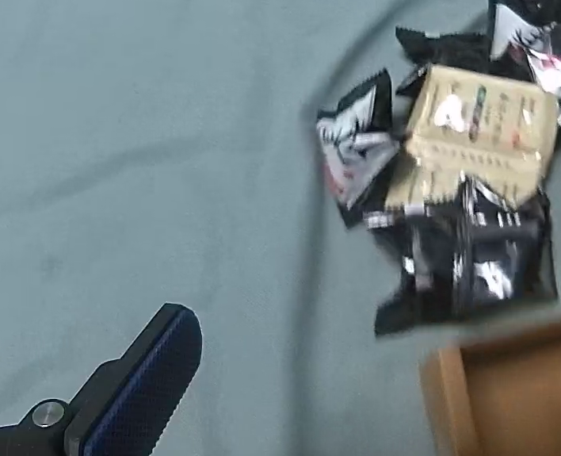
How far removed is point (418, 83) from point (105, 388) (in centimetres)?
21.5

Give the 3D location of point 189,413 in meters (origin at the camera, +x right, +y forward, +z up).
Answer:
(-0.048, 0.225, -0.090)

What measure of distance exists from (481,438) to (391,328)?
0.067 metres

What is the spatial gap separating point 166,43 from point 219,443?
0.262 metres

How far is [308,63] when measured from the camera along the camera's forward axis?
11.48 inches

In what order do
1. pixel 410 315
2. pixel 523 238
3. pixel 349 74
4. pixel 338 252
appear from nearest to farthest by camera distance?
pixel 523 238 < pixel 410 315 < pixel 338 252 < pixel 349 74

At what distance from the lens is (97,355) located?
24.7 centimetres

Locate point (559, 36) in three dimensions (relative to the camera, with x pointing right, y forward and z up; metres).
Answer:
(0.164, 0.241, 0.114)

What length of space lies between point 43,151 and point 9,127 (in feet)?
0.177

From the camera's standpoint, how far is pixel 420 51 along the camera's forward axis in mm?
261

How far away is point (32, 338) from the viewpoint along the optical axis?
0.260 meters

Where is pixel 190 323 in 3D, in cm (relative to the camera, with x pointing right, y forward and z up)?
(-2.2, 11.4, -2.2)

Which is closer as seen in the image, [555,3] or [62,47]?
[555,3]

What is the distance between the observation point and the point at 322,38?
0.976 ft

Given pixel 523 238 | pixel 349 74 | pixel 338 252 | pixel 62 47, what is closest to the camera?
pixel 523 238

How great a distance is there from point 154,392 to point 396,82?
23.2 cm

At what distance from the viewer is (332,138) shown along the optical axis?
0.779 ft

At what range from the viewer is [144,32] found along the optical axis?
34.1 cm

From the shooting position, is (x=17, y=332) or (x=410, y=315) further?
(x=17, y=332)

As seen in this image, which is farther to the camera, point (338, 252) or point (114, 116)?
point (114, 116)

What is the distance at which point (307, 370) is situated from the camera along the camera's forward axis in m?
0.223

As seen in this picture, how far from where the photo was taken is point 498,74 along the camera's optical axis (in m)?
0.246

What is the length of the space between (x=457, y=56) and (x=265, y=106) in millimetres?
116
